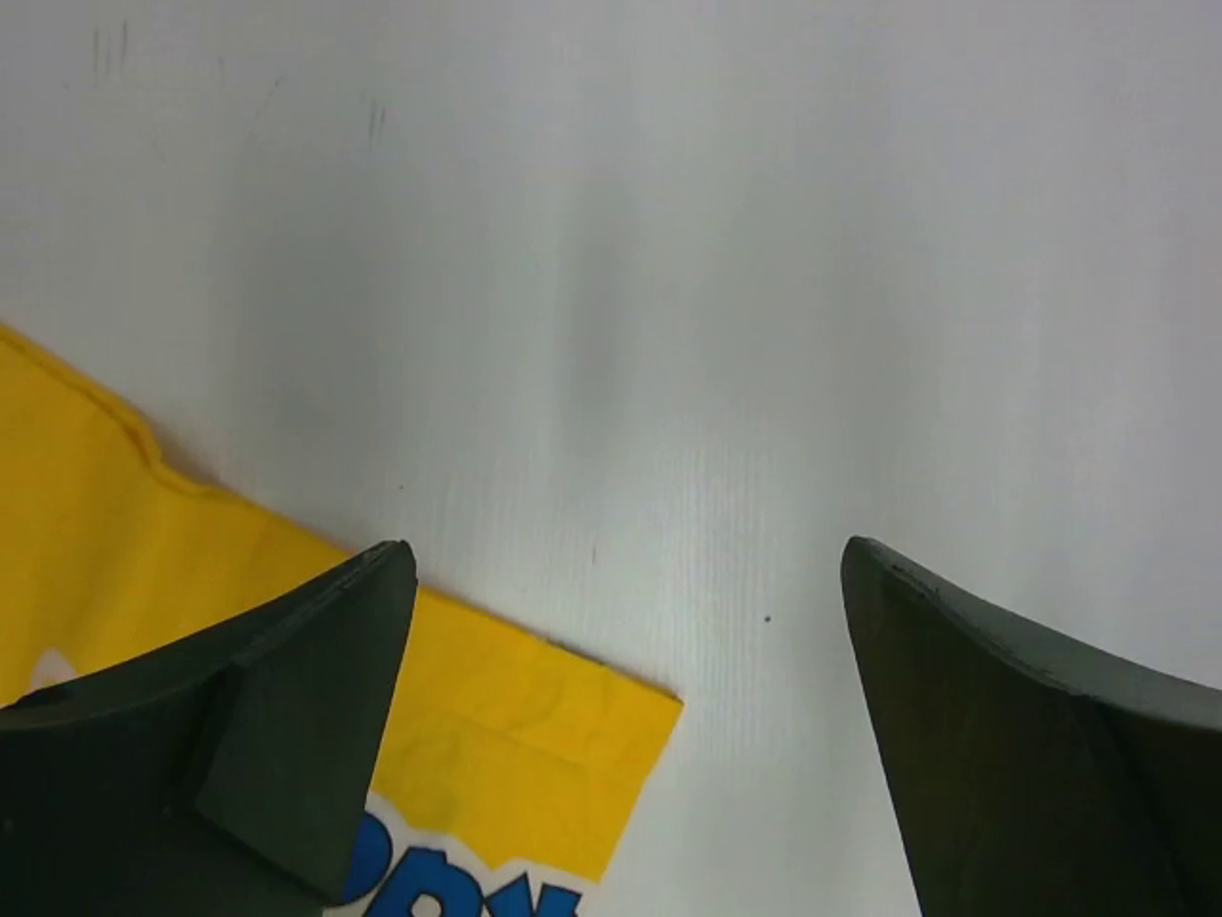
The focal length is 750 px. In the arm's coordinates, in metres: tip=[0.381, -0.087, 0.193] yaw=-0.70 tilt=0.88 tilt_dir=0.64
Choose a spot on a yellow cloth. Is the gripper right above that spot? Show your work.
Yellow cloth: pixel (520, 746)
Spot straight below the gripper: (522, 498)
Offset right in the picture ≈ -0.001 m
Offset up in the picture ≈ -0.106 m
Picture right, in the arm's axes = (cos(yaw), sin(yaw)) = (cos(-0.70), sin(-0.70)) = (0.765, -0.644)
Picture up, in the arm's axes = (-sin(yaw), cos(yaw)) = (0.644, 0.765)
Move = offset right × picture right + offset up × picture up = -0.001 × (0.765, -0.644) + (-0.106) × (0.644, 0.765) = (-0.069, -0.080) m
New position = tip + move = (0.381, -0.087) + (-0.069, -0.080) = (0.312, -0.167) m
Distance to move = √((-0.069)² + (-0.080)²) = 0.106 m
Lined up (within 0.02 m)? 0.106 ≥ 0.02, so no
